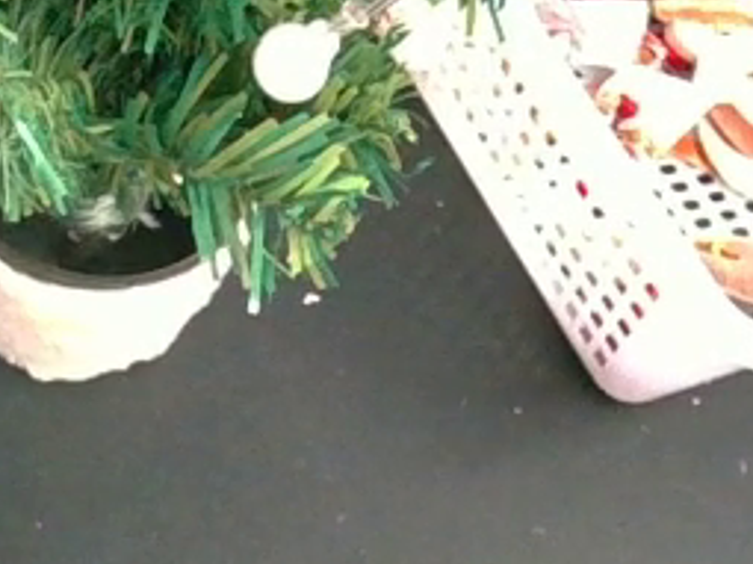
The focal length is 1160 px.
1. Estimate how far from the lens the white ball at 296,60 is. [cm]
Depth: 23.0 cm.
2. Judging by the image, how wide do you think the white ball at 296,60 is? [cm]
About 1.6 cm, judging by the image.
